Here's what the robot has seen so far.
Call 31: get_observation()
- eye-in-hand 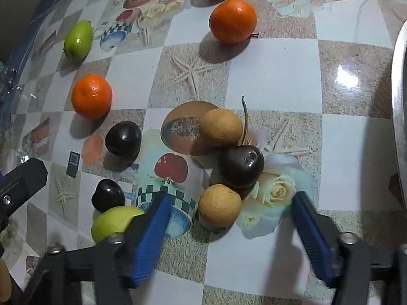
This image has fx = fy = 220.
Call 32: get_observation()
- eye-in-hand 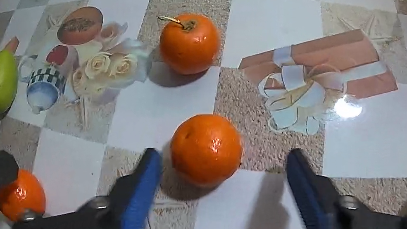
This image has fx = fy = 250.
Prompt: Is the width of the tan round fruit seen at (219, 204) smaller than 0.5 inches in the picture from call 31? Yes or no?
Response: no

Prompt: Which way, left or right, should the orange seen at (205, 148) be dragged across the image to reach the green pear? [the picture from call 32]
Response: left

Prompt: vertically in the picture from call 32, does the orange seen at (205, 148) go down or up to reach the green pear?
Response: up

